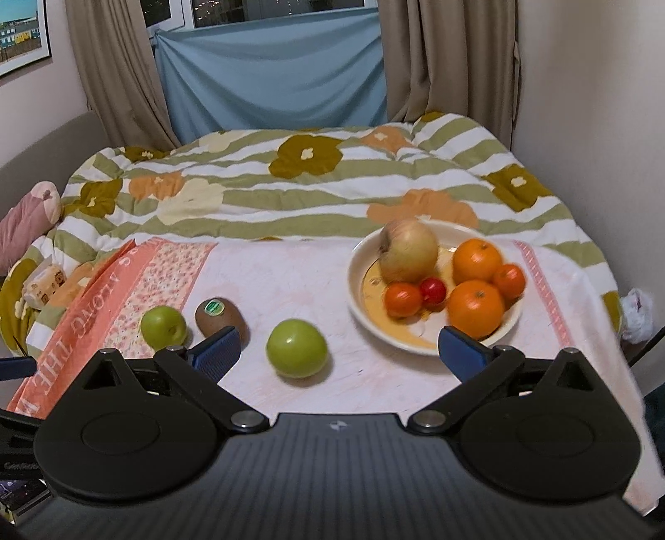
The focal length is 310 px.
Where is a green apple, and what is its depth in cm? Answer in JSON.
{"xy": [296, 349], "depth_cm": 25.7}
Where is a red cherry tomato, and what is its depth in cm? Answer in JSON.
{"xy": [432, 289], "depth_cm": 30.9}
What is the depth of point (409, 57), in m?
1.061
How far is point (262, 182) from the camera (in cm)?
94.8
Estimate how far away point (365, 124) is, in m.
1.494
